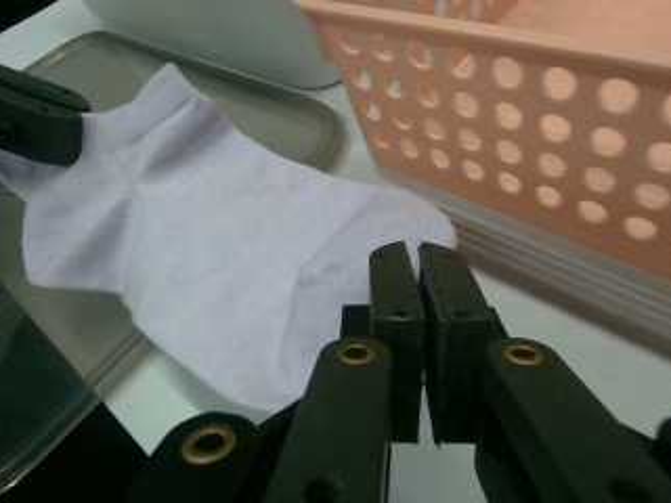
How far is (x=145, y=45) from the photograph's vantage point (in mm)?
365

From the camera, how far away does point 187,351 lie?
144 millimetres

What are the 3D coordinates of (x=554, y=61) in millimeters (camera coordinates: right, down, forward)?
(56, -48, 111)

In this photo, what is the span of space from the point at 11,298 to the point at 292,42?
18.9cm

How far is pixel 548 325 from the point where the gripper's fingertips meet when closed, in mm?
68

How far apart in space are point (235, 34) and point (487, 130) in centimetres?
18.2

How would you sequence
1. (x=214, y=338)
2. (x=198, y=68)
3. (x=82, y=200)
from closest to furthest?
(x=214, y=338) → (x=82, y=200) → (x=198, y=68)

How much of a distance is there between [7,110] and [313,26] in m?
0.118

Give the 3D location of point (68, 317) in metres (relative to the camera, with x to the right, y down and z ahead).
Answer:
(-0.119, 0.030, 0.214)

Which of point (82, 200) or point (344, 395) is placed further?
point (82, 200)

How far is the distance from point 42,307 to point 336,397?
21.1 cm

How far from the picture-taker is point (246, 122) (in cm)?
26.6

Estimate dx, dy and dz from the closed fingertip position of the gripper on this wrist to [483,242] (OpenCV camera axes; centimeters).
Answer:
(4.0, -1.2, 6.5)

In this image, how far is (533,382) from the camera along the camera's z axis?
6.1cm

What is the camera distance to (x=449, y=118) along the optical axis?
0.510 ft

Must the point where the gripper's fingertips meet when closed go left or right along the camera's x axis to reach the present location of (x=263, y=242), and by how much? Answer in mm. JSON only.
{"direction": "left", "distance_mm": 42}

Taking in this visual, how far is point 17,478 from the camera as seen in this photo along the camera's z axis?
171 millimetres

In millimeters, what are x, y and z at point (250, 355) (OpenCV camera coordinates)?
(-23, 29, 129)

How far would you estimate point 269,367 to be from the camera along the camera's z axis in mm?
122

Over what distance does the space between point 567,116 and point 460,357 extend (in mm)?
85

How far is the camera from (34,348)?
208 mm

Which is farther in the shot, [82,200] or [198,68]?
[198,68]

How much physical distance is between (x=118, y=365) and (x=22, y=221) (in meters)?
0.134

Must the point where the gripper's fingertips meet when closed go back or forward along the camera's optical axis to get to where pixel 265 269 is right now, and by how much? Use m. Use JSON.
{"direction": "forward", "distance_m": 0.032}

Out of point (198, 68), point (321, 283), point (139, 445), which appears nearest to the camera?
point (321, 283)

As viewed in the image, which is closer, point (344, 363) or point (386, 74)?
point (344, 363)

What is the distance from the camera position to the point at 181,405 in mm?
171
